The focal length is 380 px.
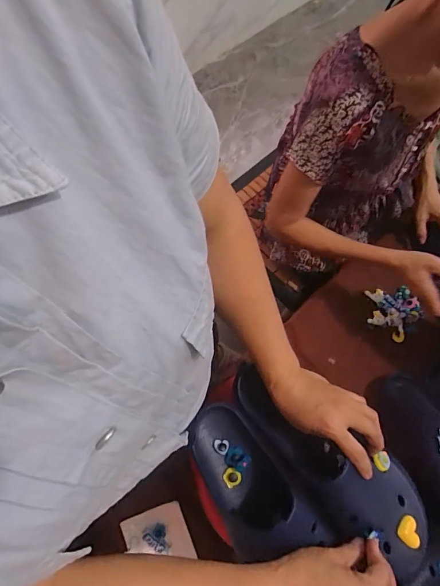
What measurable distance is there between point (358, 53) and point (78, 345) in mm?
552

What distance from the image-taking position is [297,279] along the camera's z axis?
1.028 meters

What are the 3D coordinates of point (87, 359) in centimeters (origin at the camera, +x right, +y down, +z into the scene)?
(-6.9, 3.5, 19.6)

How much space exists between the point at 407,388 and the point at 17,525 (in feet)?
2.411

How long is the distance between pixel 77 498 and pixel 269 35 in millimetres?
2137

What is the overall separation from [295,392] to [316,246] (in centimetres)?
34.6

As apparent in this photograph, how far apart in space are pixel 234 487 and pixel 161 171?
1.452 ft

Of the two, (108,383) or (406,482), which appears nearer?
(108,383)

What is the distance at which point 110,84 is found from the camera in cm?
16.6

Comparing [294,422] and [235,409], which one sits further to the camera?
[235,409]

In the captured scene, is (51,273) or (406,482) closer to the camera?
(51,273)

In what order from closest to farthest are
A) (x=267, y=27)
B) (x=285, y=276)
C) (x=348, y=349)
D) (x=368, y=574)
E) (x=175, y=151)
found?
1. (x=175, y=151)
2. (x=368, y=574)
3. (x=348, y=349)
4. (x=285, y=276)
5. (x=267, y=27)

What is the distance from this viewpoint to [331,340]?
840mm

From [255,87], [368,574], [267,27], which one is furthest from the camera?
[267,27]

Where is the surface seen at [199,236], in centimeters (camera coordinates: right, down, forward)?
(-1.3, -3.7, 24.4)

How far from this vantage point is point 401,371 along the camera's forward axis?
2.515 feet

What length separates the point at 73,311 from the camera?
0.595 ft

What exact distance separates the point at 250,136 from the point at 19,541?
170.2 cm

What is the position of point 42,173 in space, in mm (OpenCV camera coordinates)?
(-68, -46, 144)

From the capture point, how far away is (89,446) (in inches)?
8.46

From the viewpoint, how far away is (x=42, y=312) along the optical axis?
0.175 metres

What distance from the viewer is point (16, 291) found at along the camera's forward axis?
0.533 ft
